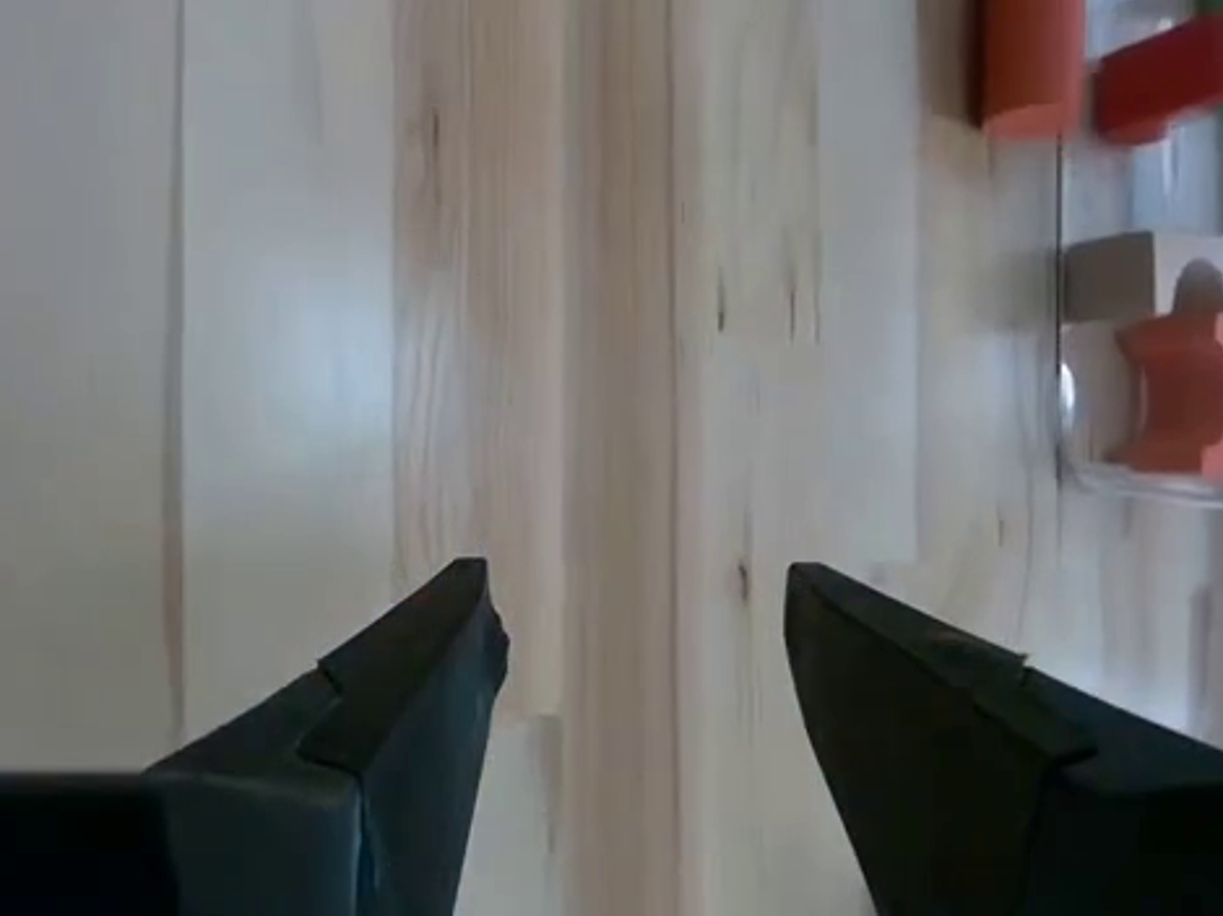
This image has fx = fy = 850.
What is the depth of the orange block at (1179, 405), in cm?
31.7
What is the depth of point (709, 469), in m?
0.233
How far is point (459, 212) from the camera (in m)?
0.196
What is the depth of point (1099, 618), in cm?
33.1
